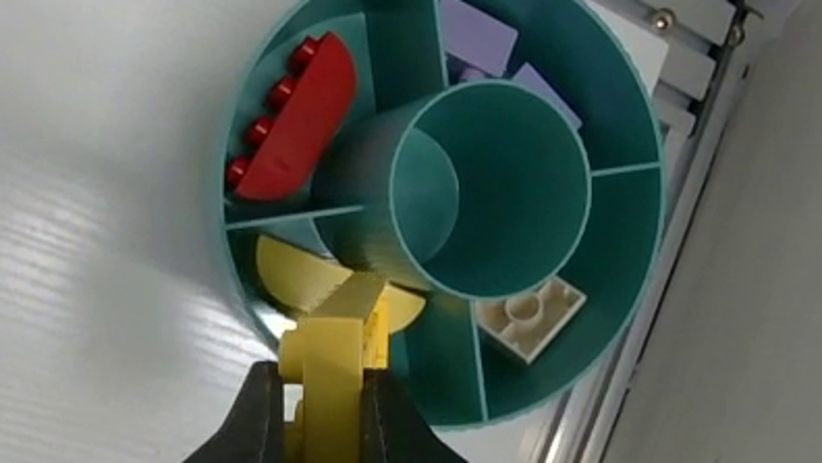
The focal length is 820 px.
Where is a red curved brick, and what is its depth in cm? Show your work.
Position in the image: (297, 119)
Opposite edges: (253, 200), (344, 44)
Apparent size = √((344 - 253)² + (200 - 44)²) = 181 px
True size ≈ 5.9 cm
Depth = focal length × true size / apparent size = 820 × 5.9 / 181 = 26.7 cm
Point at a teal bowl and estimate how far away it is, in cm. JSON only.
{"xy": [621, 270], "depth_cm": 27.8}
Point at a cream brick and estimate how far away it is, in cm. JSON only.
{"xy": [530, 314], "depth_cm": 29.2}
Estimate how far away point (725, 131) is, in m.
0.41
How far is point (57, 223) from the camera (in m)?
0.31
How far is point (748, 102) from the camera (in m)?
0.41
